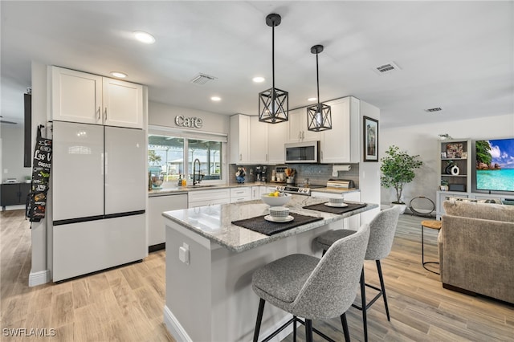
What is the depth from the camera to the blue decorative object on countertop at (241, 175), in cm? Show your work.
Edges: (241, 166), (239, 183)
Physical size parallel to the image plane ≈ 37.2 cm
Size in the image = √((241 − 239)² + (183 − 166)²) = 17 px
Focal length ≈ 230 px
Distance = focal length × physical size / size in the image = 230 × 37.2 / 17 = 503.3 cm
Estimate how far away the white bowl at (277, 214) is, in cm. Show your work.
Edges: (269, 213), (288, 213)
Physical size parallel to the image plane ≈ 13.2 cm
Size in the image = 288 − 269 = 19 px
Distance = focal length × physical size / size in the image = 230 × 13.2 / 19 = 159.8 cm
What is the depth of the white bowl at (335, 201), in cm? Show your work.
Edges: (328, 200), (344, 200)
Physical size parallel to the image plane ≈ 14.6 cm
Size in the image = 344 − 328 = 16 px
Distance = focal length × physical size / size in the image = 230 × 14.6 / 16 = 209.9 cm
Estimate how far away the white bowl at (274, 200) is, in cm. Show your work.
Edges: (261, 199), (290, 198)
Physical size parallel to the image plane ≈ 21.3 cm
Size in the image = √((290 − 261)² + (199 − 198)²) = 29 px
Distance = focal length × physical size / size in the image = 230 × 21.3 / 29 = 168.9 cm
